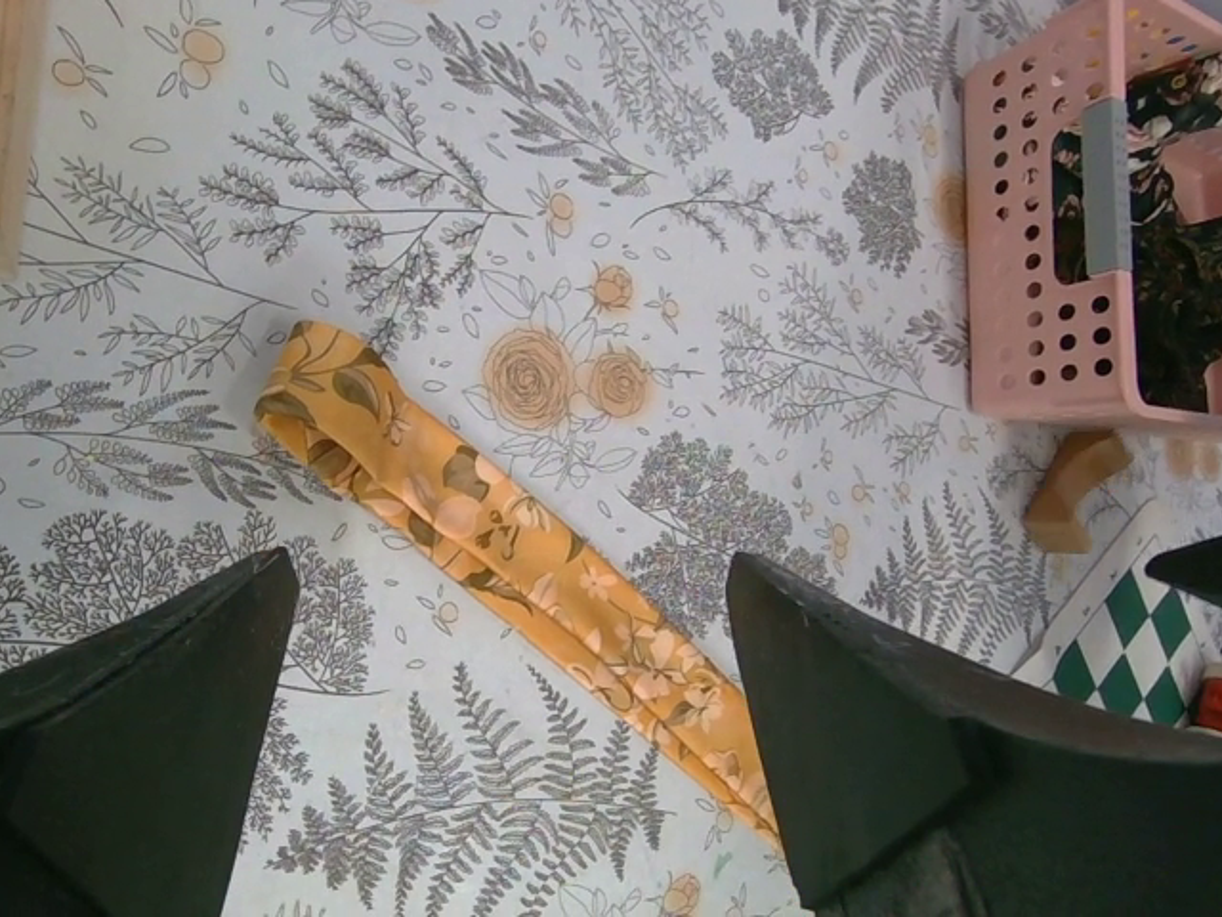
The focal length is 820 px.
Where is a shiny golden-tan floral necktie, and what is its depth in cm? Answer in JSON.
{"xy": [335, 409], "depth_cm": 24.7}
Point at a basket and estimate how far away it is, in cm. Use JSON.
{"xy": [1054, 329], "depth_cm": 39.8}
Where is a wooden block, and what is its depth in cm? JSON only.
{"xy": [1093, 457], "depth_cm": 47.1}
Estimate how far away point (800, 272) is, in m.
0.388
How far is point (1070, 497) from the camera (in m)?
0.465
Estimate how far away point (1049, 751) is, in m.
0.061
